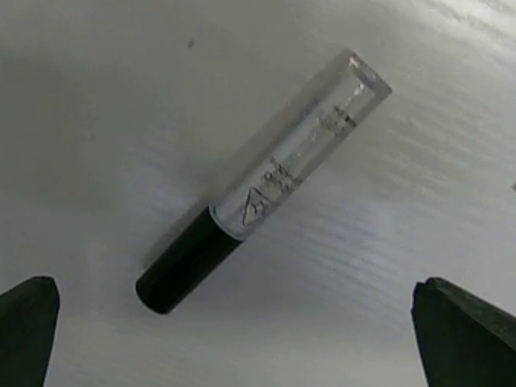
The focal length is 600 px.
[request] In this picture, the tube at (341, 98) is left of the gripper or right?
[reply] right
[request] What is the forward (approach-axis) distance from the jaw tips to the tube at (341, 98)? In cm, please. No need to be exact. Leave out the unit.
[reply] 3
